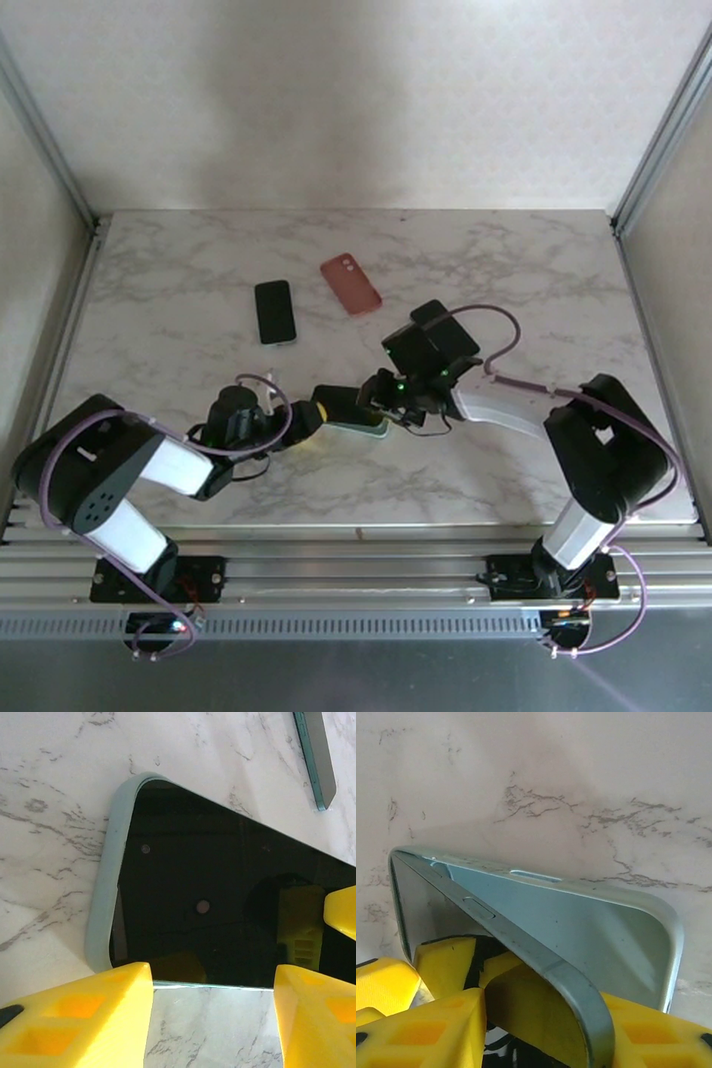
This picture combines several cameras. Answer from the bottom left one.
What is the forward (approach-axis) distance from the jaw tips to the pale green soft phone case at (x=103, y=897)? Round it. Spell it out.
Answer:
one centimetre
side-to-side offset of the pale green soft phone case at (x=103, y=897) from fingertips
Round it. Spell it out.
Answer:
left by four centimetres
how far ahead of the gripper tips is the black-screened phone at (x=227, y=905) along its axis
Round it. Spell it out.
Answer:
four centimetres
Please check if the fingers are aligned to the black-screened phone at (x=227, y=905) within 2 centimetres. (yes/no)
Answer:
yes
